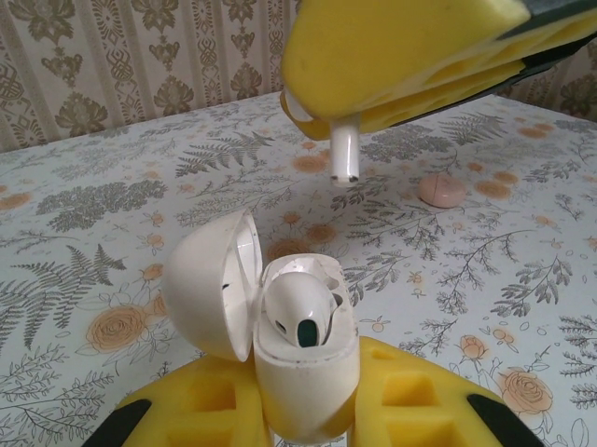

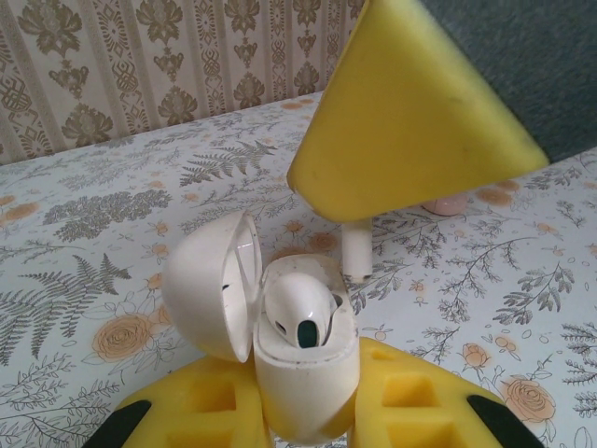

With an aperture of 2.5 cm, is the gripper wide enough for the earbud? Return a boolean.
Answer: True
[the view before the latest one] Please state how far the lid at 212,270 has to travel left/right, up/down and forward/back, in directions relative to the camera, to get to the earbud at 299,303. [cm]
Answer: Right by 1.5 cm, down by 0.6 cm, forward by 0.3 cm.
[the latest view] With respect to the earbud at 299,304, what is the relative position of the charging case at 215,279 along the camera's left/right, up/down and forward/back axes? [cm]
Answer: Left by 1.4 cm, up by 0.5 cm, back by 0.5 cm.
